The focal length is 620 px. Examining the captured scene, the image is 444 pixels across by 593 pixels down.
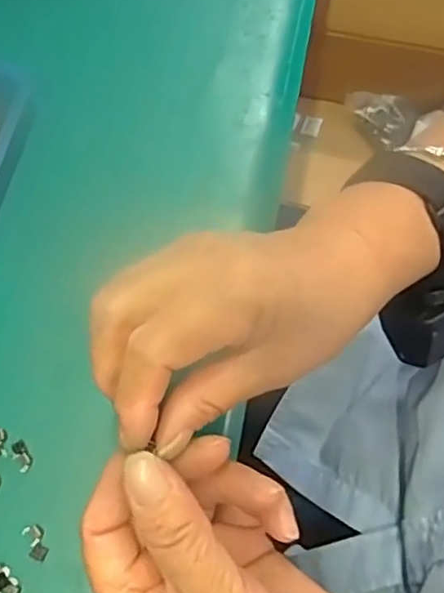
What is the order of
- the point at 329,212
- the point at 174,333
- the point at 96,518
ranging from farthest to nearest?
the point at 329,212, the point at 96,518, the point at 174,333

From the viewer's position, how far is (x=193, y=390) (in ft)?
0.771

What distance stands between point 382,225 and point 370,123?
1.004 meters

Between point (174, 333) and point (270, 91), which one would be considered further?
point (270, 91)

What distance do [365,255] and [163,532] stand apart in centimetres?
13.3

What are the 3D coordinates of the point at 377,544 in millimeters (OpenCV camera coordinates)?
(88, 141, 385)

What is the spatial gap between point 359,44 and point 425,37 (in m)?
0.113

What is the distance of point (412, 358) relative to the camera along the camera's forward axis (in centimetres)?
31.2

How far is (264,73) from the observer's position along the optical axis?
386 mm

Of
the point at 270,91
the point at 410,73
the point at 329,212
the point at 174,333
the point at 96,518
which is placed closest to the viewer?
the point at 174,333

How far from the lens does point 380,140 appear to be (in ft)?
3.960

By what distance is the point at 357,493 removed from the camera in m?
0.418

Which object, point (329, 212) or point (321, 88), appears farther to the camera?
point (321, 88)

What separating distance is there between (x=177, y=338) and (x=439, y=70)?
108.2 cm

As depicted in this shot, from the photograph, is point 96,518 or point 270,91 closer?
point 96,518

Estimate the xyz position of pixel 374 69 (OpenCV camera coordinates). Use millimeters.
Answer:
(285, -432, 1163)

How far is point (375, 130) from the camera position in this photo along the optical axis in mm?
1203

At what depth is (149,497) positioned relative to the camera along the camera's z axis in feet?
0.730

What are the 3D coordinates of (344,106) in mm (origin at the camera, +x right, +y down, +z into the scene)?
(242, -381, 1227)

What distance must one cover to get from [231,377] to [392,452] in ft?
0.706

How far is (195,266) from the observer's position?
229 mm

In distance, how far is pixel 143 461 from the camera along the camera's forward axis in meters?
0.224

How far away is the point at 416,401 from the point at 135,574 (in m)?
0.199
